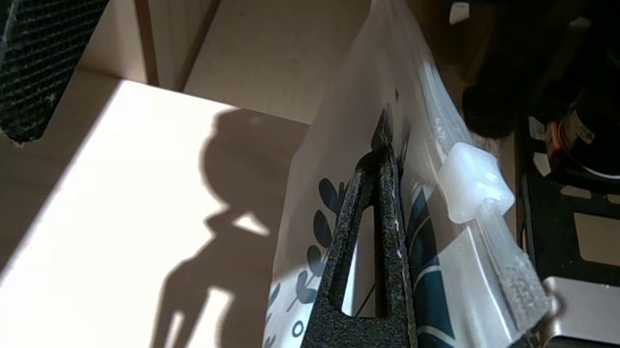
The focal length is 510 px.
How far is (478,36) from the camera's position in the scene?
4.959 ft

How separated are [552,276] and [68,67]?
41.6 cm

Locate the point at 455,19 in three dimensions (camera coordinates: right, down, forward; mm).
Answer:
(393, -414, 1331)

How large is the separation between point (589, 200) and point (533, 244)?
91mm

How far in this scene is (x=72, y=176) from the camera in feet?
0.997

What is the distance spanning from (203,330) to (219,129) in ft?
0.438

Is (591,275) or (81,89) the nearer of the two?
(81,89)

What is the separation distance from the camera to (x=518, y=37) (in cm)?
123.8

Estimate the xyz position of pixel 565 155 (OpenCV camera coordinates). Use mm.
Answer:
(250, -18, 474)

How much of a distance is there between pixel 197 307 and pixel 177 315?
0.42 inches

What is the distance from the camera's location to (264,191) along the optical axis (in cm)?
31.5

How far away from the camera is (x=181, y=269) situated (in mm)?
278

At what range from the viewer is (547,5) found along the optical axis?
1129 mm

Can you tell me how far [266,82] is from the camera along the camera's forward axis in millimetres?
1426

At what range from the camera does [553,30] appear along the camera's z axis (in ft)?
3.818

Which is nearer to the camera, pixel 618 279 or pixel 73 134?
pixel 73 134

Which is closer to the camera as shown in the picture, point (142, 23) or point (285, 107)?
point (142, 23)

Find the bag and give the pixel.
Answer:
(351, 128)
